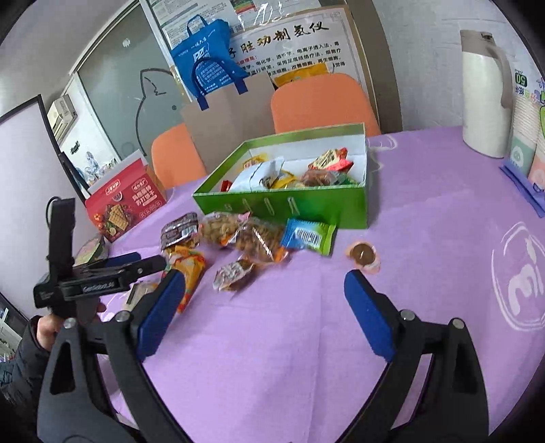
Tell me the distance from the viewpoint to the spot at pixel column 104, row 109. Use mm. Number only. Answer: 1093
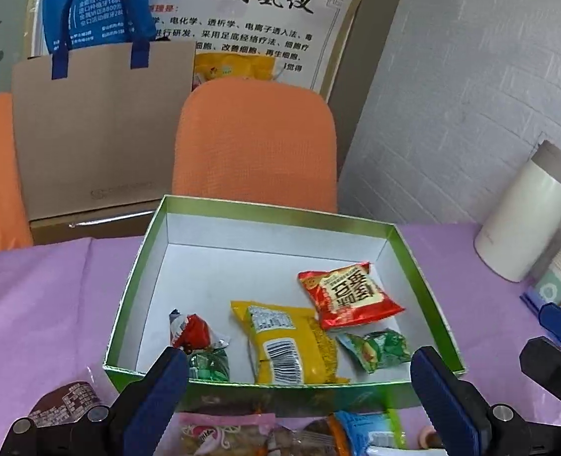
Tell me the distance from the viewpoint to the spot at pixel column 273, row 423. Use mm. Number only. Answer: 179
